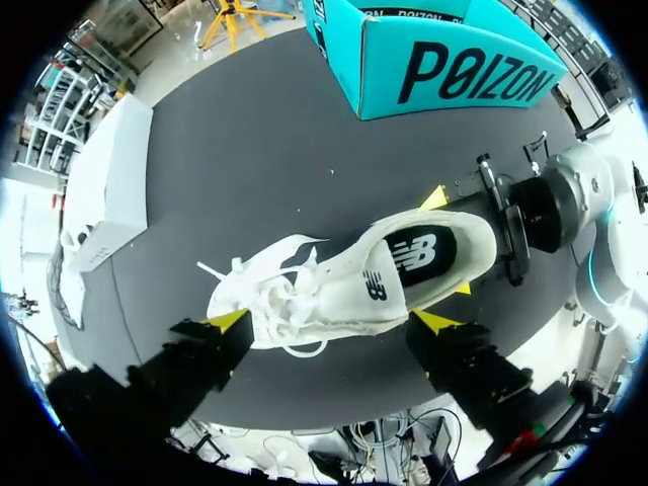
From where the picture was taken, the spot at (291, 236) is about 24.4 centimetres away.
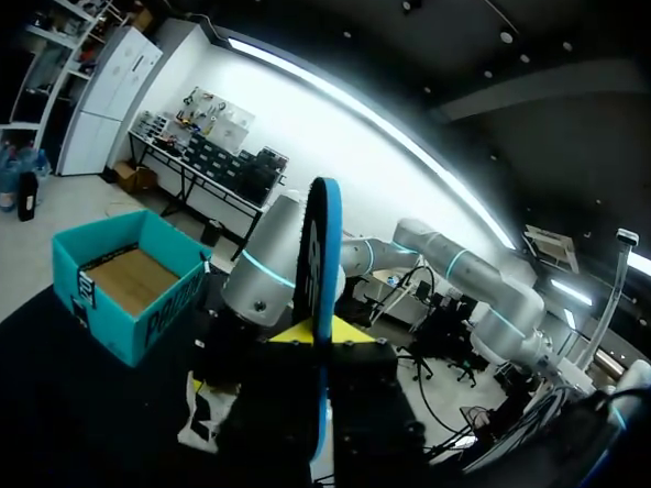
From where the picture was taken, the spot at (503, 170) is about 314.5 centimetres away.
